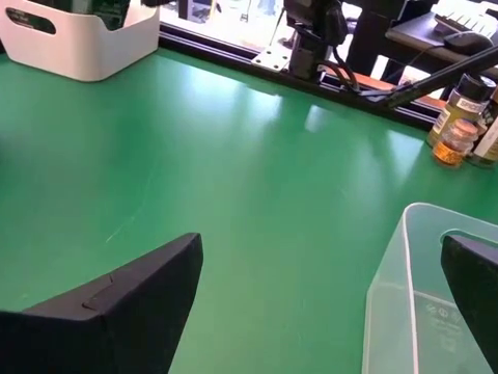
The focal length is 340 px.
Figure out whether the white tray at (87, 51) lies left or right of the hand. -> left
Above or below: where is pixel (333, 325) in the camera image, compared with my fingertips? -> below
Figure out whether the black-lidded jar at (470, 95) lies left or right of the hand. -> right
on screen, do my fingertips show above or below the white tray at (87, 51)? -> below
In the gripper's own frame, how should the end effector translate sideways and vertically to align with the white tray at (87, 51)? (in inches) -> 9.5 to the left, 3.0 up
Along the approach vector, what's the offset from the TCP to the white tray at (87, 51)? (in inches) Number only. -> 12.8
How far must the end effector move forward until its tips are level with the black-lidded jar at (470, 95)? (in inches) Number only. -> 13.8
